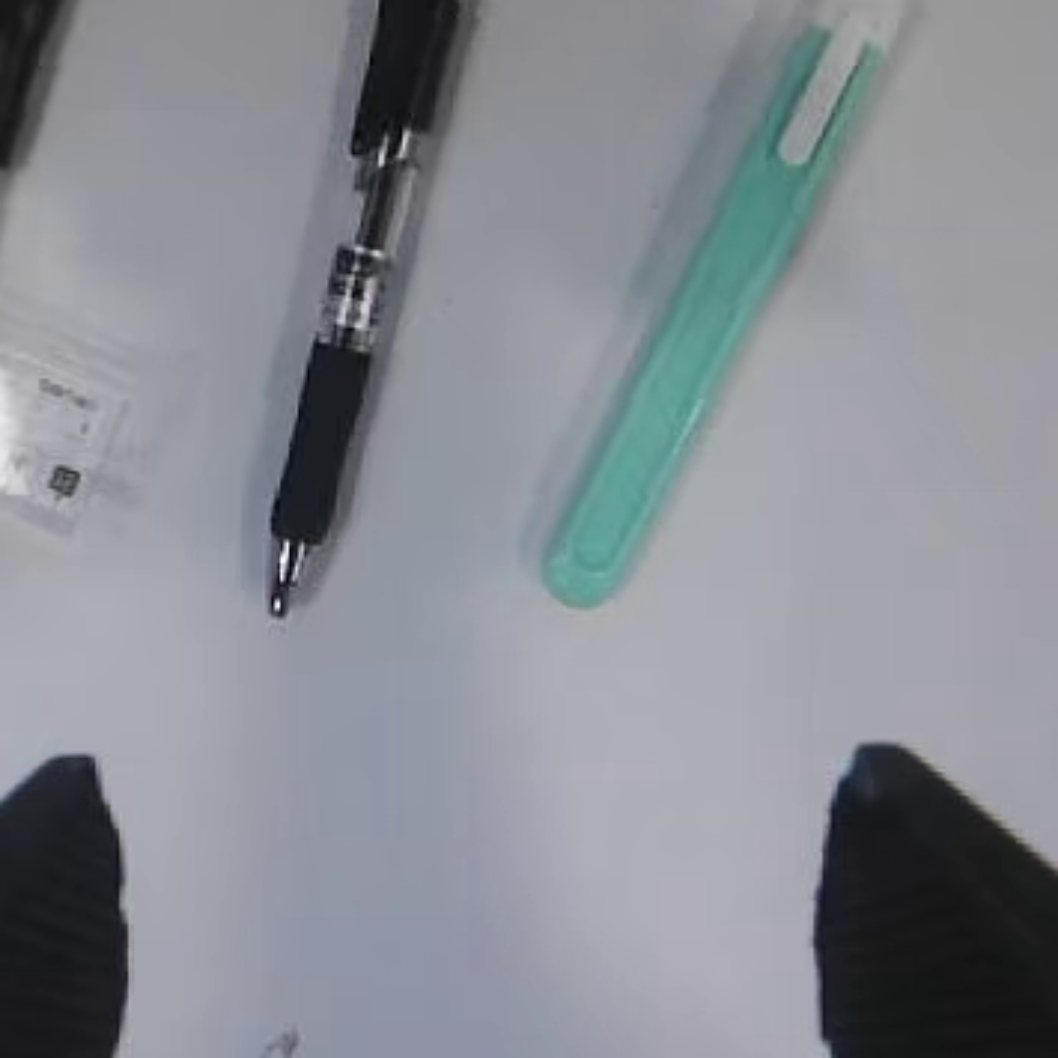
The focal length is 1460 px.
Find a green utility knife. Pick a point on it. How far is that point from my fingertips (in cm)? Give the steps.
Where the fingertips would meet: pixel (460, 792), depth ≈ 12.1 cm
Green utility knife: pixel (835, 58), depth ≈ 26.2 cm
Forward = object depth - fingertip depth = 26.2 - 12.1 = 14.1 cm
Right of the fingertips ≈ 6.6 cm
Down from the fingertips ≈ -10.2 cm
Straight-line distance = √(forward² + right² + down²) = √(14.1² + 6.6² + (-10.2)²) = 18.6 cm
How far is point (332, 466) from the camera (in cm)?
27.8
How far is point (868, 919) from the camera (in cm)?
10.5
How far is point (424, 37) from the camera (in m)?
0.269
